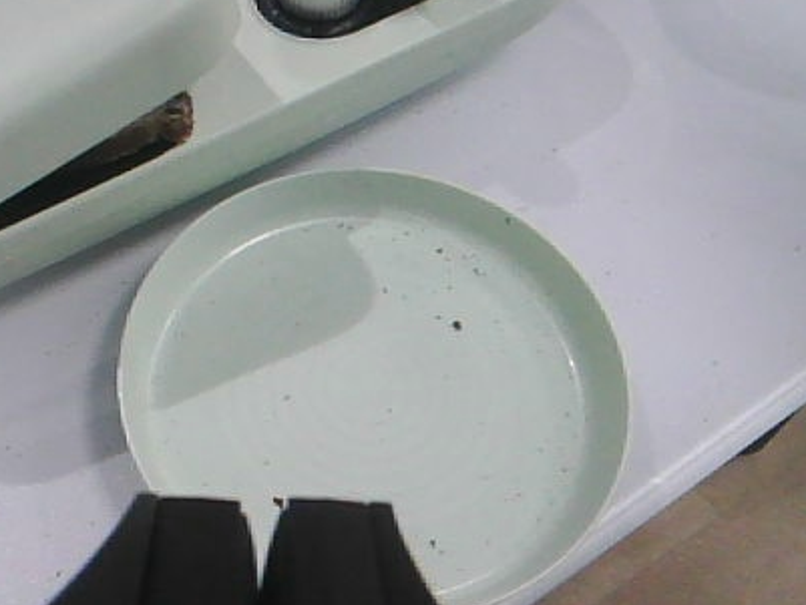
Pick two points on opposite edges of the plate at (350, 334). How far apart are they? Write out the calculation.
Physical size ≈ 18.4 cm
Edges: (139, 291), (621, 459)
Apparent size = √((621 - 139)² + (459 - 291)²) = 510 px
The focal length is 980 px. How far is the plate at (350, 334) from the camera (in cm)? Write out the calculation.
Depth = focal length × physical size / apparent size = 980 × 18.4 / 510 = 35.4 cm
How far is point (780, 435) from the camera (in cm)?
118.4
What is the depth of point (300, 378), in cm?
37.3
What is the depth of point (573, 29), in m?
0.477
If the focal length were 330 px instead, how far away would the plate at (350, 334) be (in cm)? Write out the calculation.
Depth = focal length × physical size / apparent size = 330 × 18.4 / 510 = 11.9 cm
